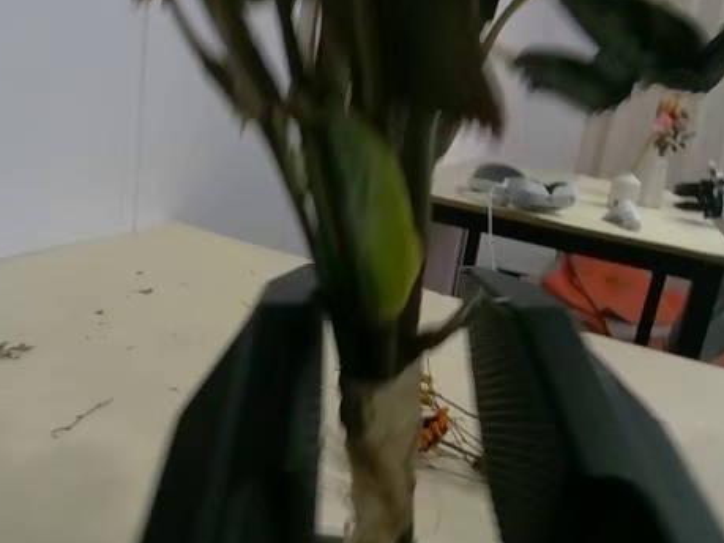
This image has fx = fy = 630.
Along the viewing direction, how far away is the spot at (609, 231), in centimeters? Tell me briefly.
=> The z-distance from the camera to the spot at (609, 231) is 116.0 cm.
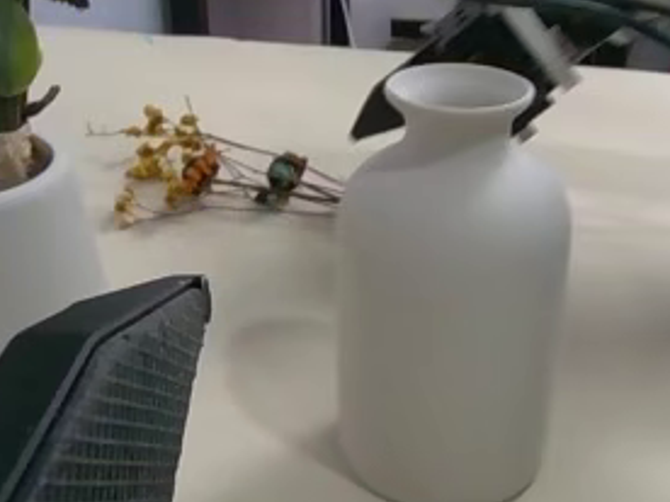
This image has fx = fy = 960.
Along the viewing direction, how far away is the spot at (668, 13), in centimeters? Tell me briefly.
=> The z-distance from the camera to the spot at (668, 13) is 42.7 cm.
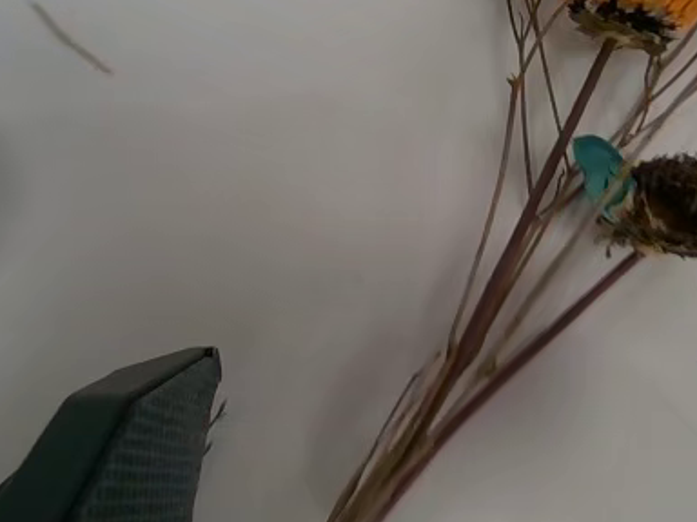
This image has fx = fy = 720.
Along the viewing direction, how far away is the spot at (492, 334), in centimeters? Tell me briefly.
=> The z-distance from the camera to the spot at (492, 334) is 15.7 cm.
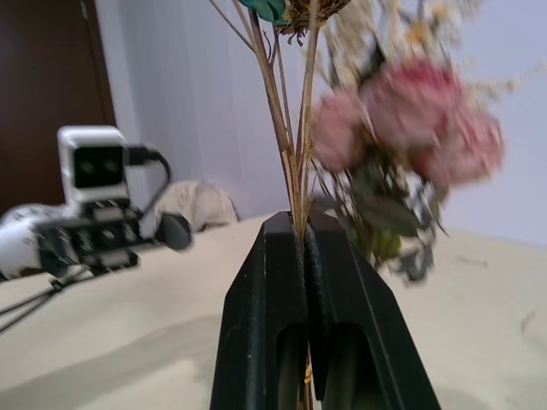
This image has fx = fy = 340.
Along the viewing direction, how far away is the spot at (386, 135), in centimeters? Tell me briefly.
=> The z-distance from the camera to the spot at (386, 135) is 15.9 cm.
